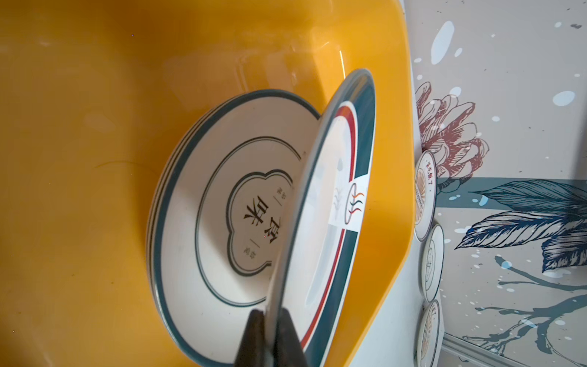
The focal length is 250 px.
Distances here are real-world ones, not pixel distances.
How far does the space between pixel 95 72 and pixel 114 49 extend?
0.050 ft

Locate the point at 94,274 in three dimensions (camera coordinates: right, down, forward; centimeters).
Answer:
(-10.4, 4.4, 12.1)

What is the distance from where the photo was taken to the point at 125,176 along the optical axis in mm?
129

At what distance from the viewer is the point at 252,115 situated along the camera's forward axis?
0.523ft

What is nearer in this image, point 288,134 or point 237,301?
point 237,301

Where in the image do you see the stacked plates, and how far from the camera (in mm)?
(221, 207), 152 mm

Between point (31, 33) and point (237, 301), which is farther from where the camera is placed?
point (237, 301)

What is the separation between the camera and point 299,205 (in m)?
0.089

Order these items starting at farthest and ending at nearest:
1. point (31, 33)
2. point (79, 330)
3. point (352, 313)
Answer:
point (352, 313), point (79, 330), point (31, 33)

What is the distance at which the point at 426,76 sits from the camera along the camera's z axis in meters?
0.510

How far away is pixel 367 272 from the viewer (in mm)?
265

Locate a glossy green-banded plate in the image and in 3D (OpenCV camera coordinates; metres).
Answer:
[333, 230], at (0.028, 0.032, 0.189)

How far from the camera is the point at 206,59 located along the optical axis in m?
0.161

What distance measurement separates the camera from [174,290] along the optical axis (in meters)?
0.127

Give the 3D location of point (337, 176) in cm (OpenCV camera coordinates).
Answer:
(3.0, -0.5, 17.9)

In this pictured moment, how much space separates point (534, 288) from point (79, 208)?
0.918 m

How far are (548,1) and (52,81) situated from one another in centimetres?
57.8

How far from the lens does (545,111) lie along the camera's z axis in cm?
46.2

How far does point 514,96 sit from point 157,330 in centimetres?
60.5
